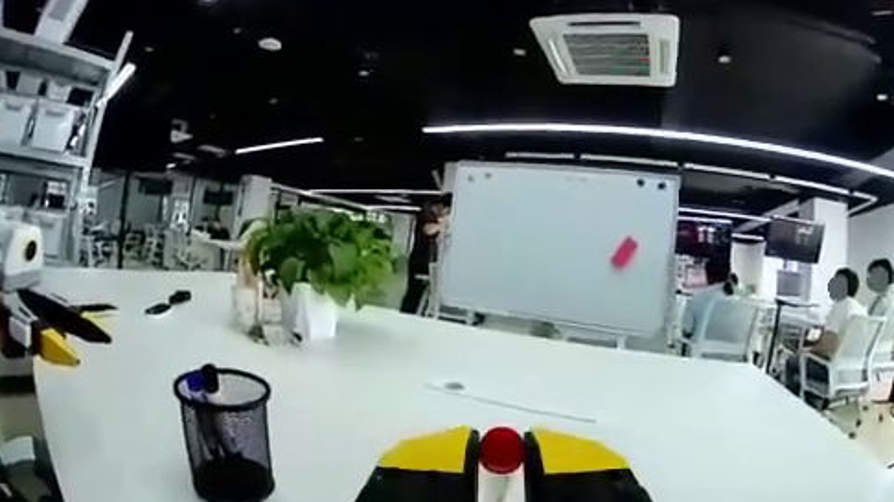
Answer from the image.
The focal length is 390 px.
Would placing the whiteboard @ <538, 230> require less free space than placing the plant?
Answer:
no
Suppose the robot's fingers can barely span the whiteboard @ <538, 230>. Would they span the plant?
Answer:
yes
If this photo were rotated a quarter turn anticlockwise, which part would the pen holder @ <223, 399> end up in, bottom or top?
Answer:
bottom
